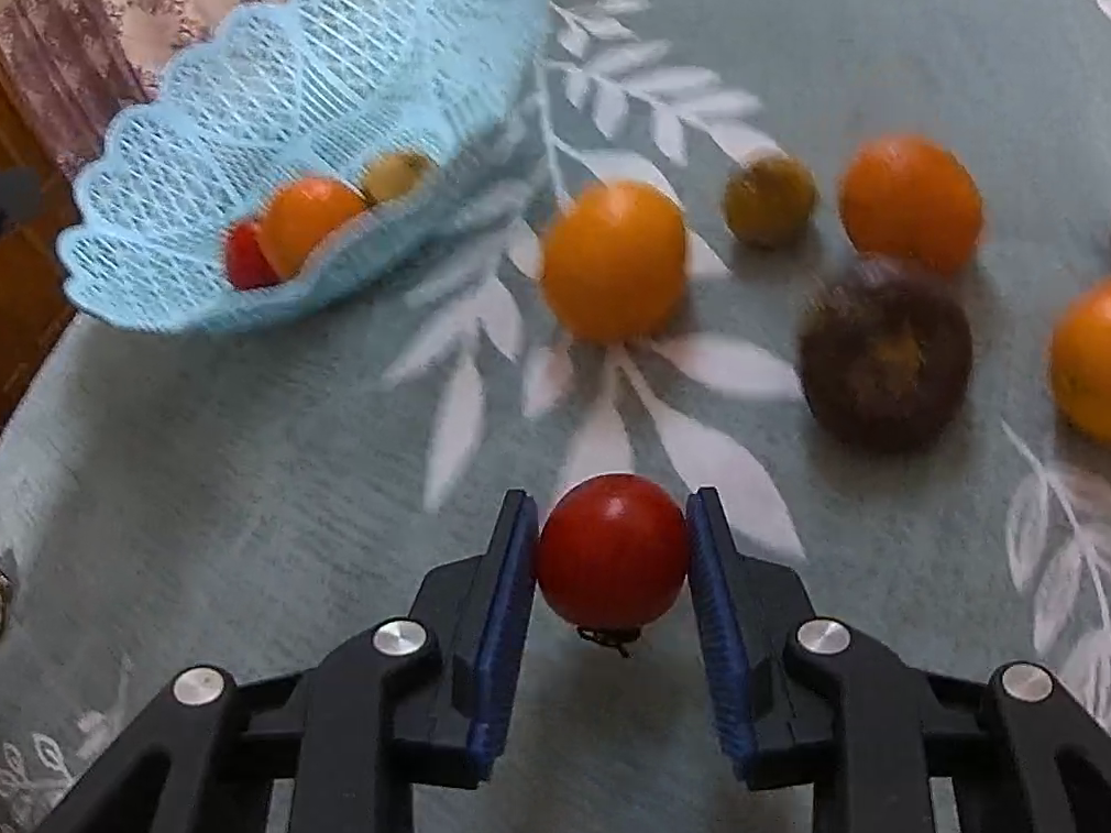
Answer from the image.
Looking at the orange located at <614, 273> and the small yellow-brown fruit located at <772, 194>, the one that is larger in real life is the orange.
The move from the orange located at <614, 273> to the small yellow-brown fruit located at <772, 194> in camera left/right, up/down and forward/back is 4.3 centimetres to the right, 2.4 centimetres up and 1.5 centimetres forward.
